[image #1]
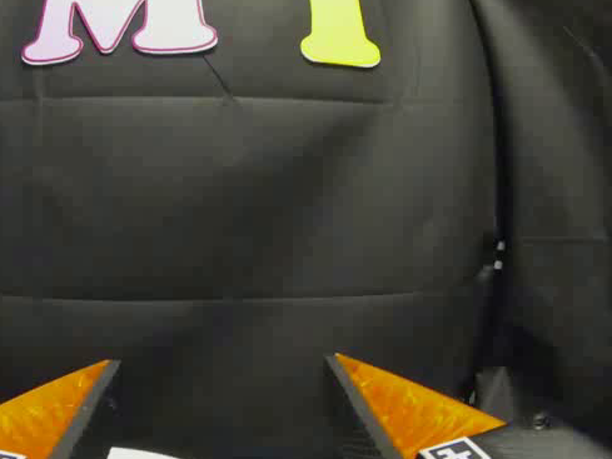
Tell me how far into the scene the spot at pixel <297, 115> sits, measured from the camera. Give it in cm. ~69 cm
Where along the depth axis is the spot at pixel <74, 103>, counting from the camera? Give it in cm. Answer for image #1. ~58 cm
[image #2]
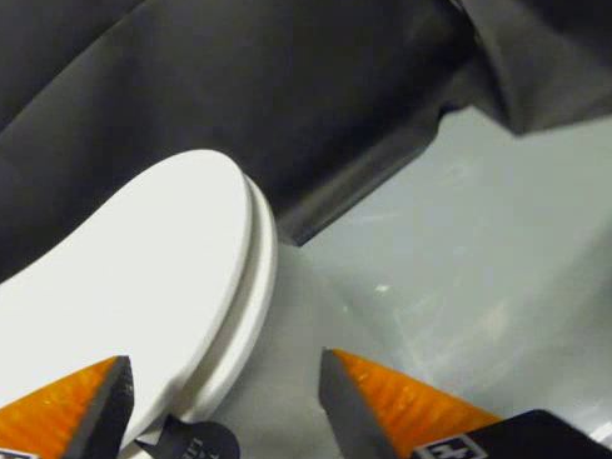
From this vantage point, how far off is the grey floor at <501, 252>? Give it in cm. ~61 cm
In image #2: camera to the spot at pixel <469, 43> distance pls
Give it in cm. ~77 cm
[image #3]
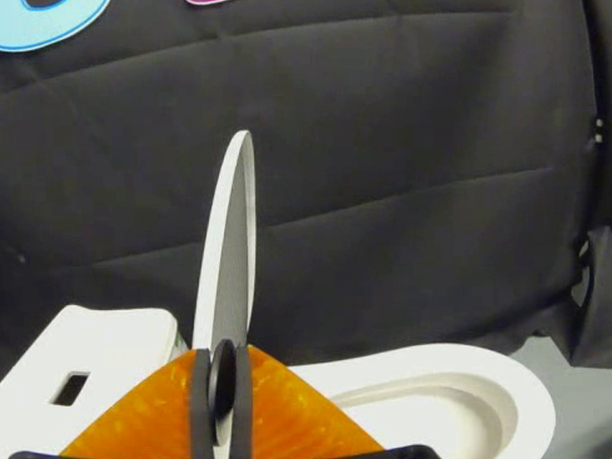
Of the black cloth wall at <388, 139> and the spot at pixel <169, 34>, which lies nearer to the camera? the spot at pixel <169, 34>
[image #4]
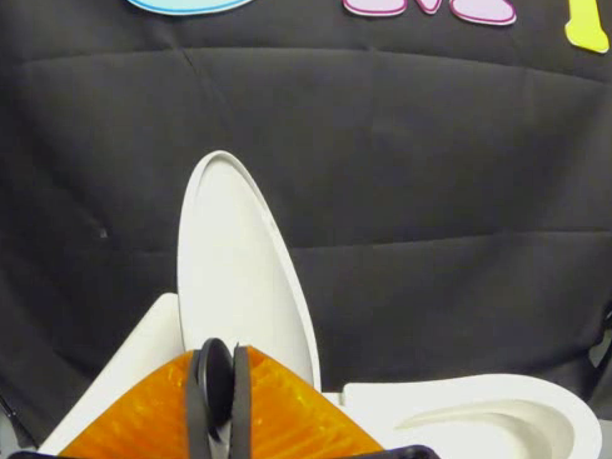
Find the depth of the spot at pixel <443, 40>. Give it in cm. ~67 cm
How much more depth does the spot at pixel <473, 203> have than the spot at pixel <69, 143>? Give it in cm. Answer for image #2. ~10 cm
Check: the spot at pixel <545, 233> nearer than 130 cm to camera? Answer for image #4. yes
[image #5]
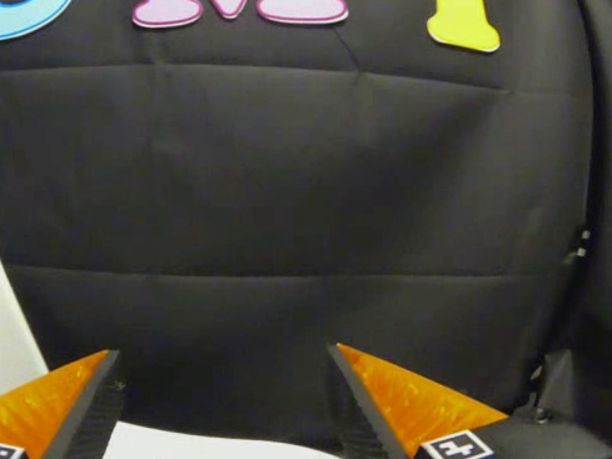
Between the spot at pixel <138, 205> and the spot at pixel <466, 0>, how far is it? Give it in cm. ~75 cm
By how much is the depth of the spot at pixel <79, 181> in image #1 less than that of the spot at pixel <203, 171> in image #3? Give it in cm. 12 cm
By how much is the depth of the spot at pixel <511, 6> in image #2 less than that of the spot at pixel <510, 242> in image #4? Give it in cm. 24 cm
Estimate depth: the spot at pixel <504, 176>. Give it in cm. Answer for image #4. ~76 cm
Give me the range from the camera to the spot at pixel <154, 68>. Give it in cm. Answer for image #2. ~58 cm
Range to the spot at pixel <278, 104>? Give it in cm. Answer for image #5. ~63 cm
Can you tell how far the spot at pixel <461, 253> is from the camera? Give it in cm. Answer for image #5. ~72 cm
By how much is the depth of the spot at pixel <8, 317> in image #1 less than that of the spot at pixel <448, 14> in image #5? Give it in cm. 9 cm
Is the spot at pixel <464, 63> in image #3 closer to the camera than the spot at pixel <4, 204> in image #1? no
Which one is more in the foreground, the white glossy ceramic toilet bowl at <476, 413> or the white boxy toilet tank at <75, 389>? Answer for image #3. the white boxy toilet tank
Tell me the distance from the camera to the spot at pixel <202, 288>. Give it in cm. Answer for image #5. ~66 cm
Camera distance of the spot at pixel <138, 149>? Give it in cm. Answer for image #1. ~62 cm
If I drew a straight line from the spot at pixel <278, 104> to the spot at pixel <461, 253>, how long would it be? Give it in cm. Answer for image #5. ~44 cm
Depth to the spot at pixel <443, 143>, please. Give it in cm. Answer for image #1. ~75 cm
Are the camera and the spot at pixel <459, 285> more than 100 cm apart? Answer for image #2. no
